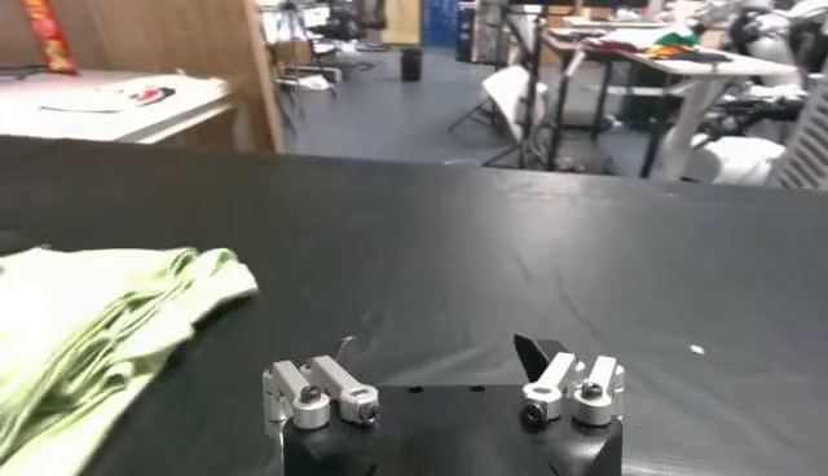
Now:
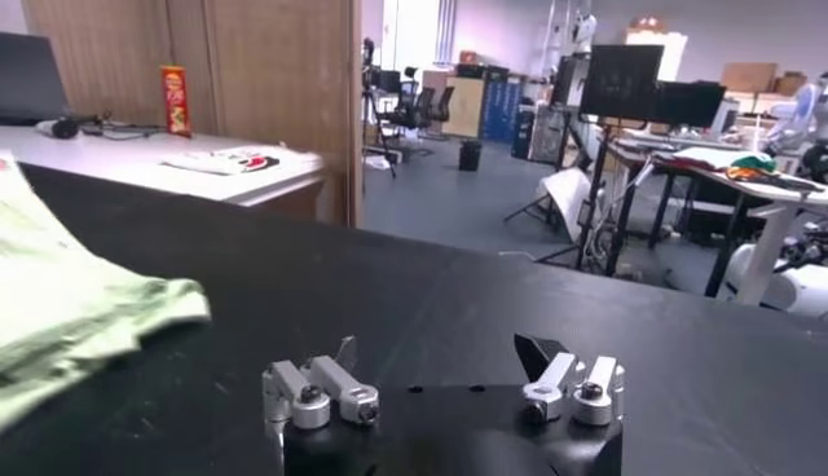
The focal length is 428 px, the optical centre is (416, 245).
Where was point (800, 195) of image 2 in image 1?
[711, 68]
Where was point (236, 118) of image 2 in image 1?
[129, 48]
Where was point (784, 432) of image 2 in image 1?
[618, 282]
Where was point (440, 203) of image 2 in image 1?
[384, 119]
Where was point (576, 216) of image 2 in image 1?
[515, 115]
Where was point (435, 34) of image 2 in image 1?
out of view
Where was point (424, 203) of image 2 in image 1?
[367, 121]
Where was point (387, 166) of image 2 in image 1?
[326, 85]
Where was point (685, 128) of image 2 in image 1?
[622, 10]
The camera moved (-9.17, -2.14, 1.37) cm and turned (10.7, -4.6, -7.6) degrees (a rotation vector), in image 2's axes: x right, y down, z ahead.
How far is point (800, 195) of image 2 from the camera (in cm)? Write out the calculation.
Match in image 1: (711, 68)
Lens distortion: small
Corrected for the turn = (711, 68) rotated by (-10.7, 4.6, 7.6) degrees = (764, 190)
Disparity in x = 764 - 800 = -36 px
Pixels from centre = 764 - 416 = 348 px
Depth = (focal length × move right - pixels from centre × move ahead) / disparity = (428 × (-9.17) - 348 × 1.37) / (-36) = (-3924.76 - 476.76) / (-36) = -4401.52 / (-36) = 122.3 cm
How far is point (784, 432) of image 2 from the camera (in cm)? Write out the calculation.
Match in image 1: (618, 282)
Lens distortion: small
Corrected for the turn = (618, 282) rotated by (-10.7, 4.6, 7.6) degrees = (658, 400)
Disparity in x = 658 - 784 = -126 px
Pixels from centre = 658 - 416 = 242 px
Depth = (focal length × move right - pixels from centre × move ahead) / disparity = (428 × (-9.17) - 242 × 1.37) / (-126) = (-3924.76 - 331.54) / (-126) = -4256.3 / (-126) = 33.8 cm
